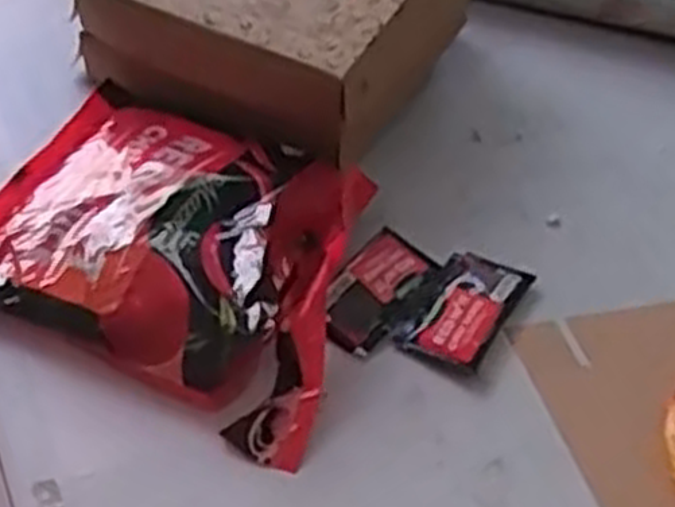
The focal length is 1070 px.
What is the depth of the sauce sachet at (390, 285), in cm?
48.6
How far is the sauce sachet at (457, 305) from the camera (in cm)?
48.3
